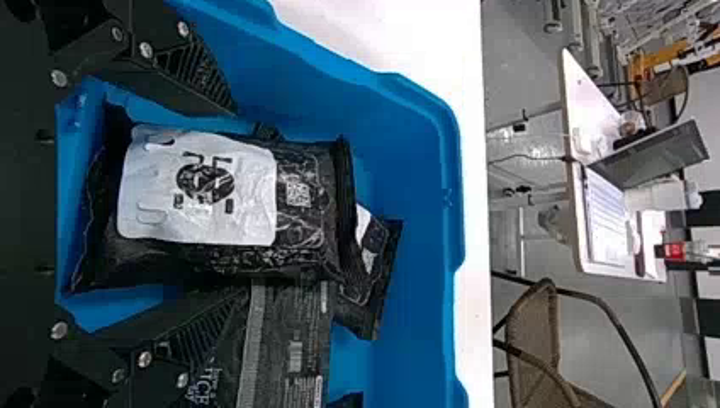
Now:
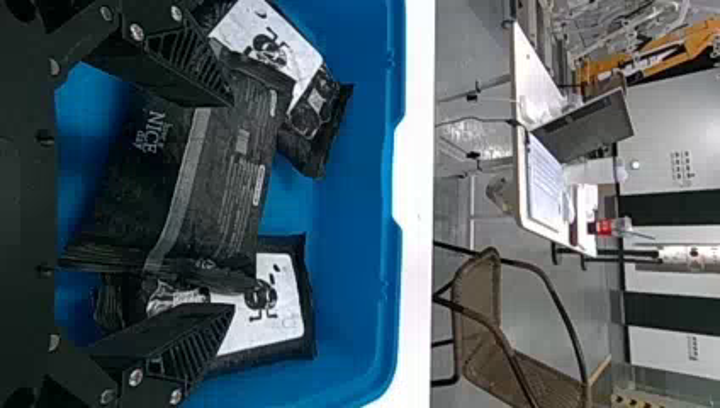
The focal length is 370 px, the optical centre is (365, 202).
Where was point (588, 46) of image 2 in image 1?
[641, 38]
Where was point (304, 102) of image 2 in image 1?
[356, 267]
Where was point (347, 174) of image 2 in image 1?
[403, 322]
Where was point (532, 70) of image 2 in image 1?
[585, 95]
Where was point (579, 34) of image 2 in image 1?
[631, 28]
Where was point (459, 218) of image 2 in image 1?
[508, 239]
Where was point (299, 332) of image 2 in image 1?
out of view
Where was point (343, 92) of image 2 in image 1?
[393, 232]
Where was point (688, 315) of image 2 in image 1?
out of view
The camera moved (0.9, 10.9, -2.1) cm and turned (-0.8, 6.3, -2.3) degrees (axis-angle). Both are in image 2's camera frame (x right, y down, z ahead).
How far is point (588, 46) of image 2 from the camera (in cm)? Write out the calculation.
In image 1: (641, 38)
Lens distortion: small
With the camera's turn undone = (641, 38) rotated by (0.8, -6.3, 2.3) degrees = (589, 54)
Disparity in y = 54 - 46 = 8 px, too small to triangulate
Depth by eye ≈ 474.6 cm
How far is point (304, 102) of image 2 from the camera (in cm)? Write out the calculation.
In image 1: (356, 267)
Lens distortion: small
With the camera's turn undone = (356, 267) rotated by (0.8, -6.3, 2.3) degrees = (313, 261)
Disparity in y = 261 - 102 = 159 px
Pixels from centre = 261 - 202 = 59 px
Depth = (focal length · move down - pixels from centre · move ahead) / disparity = (370 · 10.9 - 59 · (-2.1)) / 159 = (4033 - (-123.9)) / 159 = 4156.9 / 159 = 26.1 cm
